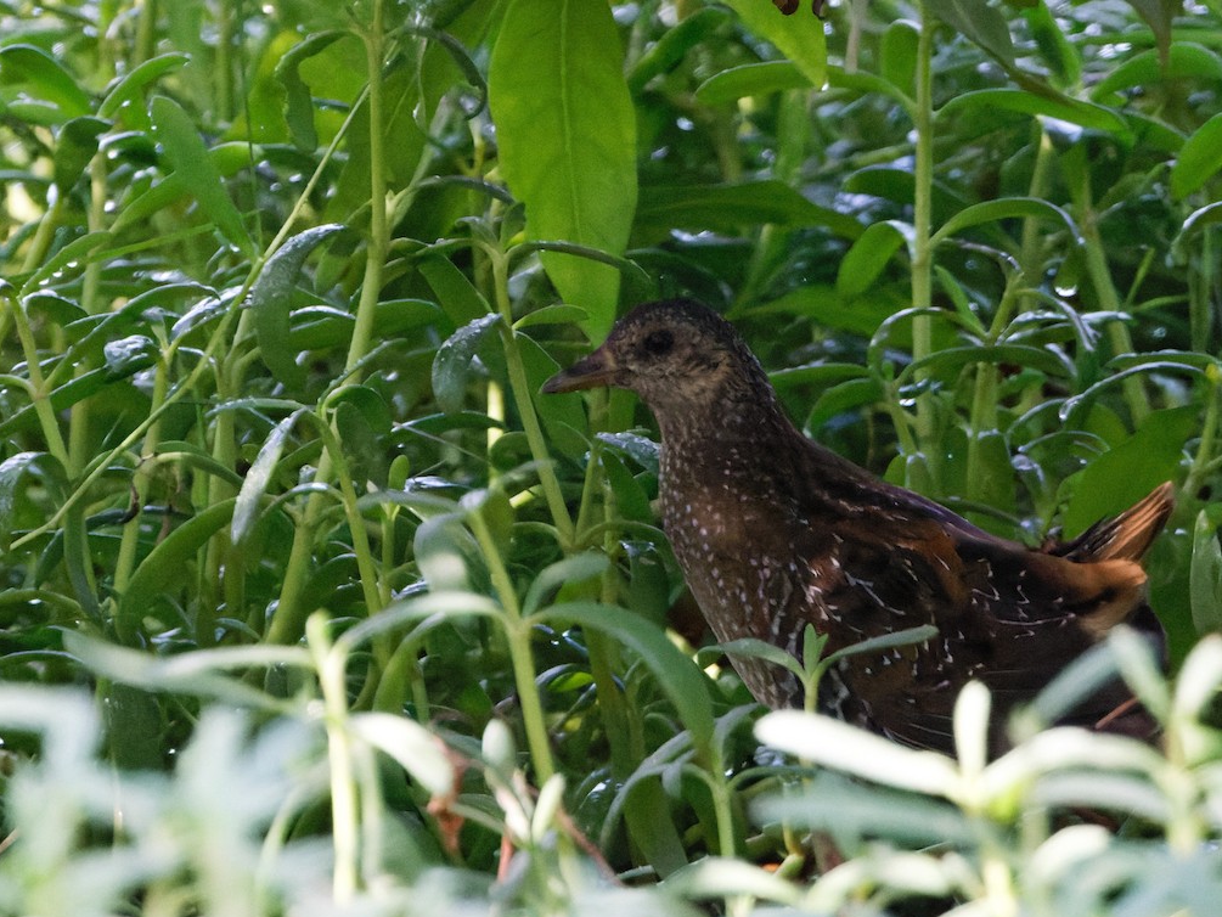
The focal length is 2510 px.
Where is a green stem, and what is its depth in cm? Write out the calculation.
Pixel: (530, 411)
Edge pixels: (495, 260), (568, 549)
Apparent size = √((568 - 495)² + (549 - 260)²) = 298 px
Real size ≈ 7.3 cm
Distance from the camera = focal length · real size / apparent size = 2510 · 7.3 / 298 = 61.5 cm
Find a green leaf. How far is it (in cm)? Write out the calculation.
Pixel: (736, 209)
Edge pixels: (642, 206), (861, 226)
Apparent size = √((861 - 642)² + (226 - 206)²) = 220 px
Real size ≈ 6.8 cm
Distance from the camera = focal length · real size / apparent size = 2510 · 6.8 / 220 = 77.6 cm
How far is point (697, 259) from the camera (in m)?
0.842
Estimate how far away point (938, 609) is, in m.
0.679
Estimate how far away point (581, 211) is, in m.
0.641
